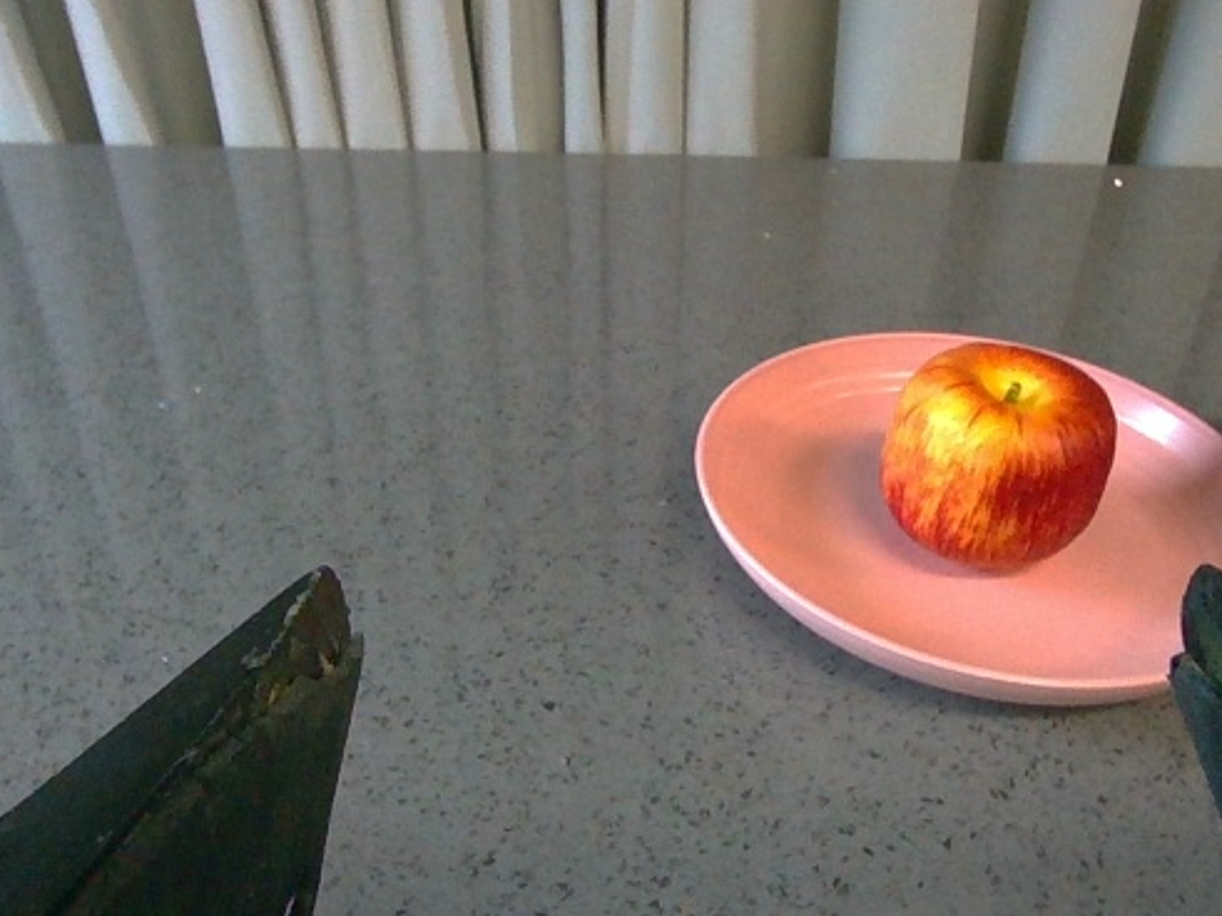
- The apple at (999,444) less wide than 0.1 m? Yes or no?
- yes
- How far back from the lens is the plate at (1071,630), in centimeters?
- 30.4 cm
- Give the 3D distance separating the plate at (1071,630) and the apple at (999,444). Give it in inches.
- 2.6 in
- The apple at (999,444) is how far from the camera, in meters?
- 0.293 m
